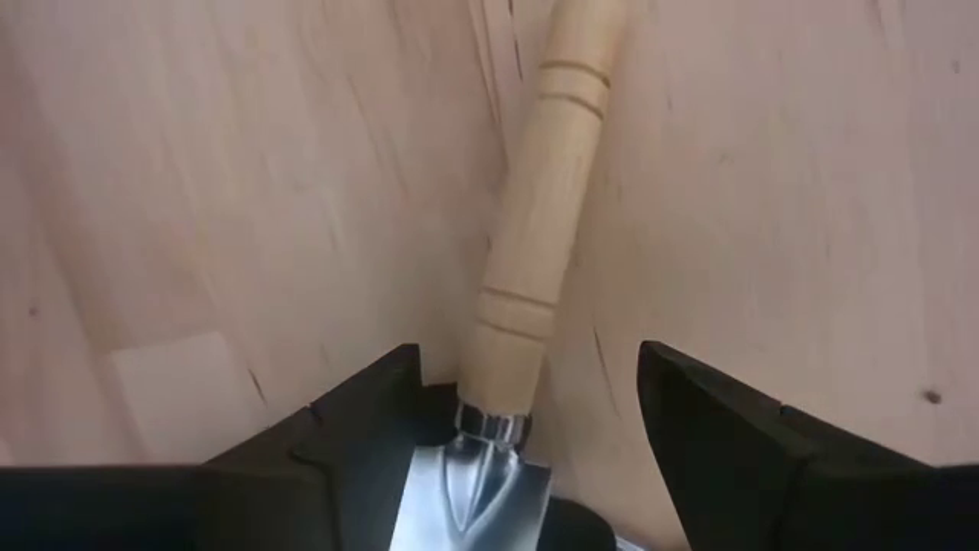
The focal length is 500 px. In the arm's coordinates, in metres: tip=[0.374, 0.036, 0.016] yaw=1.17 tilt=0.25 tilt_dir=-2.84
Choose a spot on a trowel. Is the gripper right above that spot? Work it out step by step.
Trowel: pixel (528, 276)
Going straight down, the gripper lands at: (533, 360)
Gap right in the image ≈ -0.002 m
Gap up in the image ≈ 0.019 m
Image right, in the arm's axes = (cos(yaw), sin(yaw)) = (cos(1.17), sin(1.17)) = (0.390, 0.921)
Image up, in the arm's axes = (-sin(yaw), cos(yaw)) = (-0.921, 0.390)
Move = gap right · image right + gap up · image up = -0.002 · (0.390, 0.921) + 0.019 · (-0.921, 0.390) = (-0.018, 0.006) m
New position = tip + move = (0.374, 0.036) + (-0.018, 0.006) = (0.356, 0.042) m
Distance to move = √((-0.018)² + 0.006²) = 0.019 m
Lined up (within 0.02 m)? 0.019 < 0.02, so yes
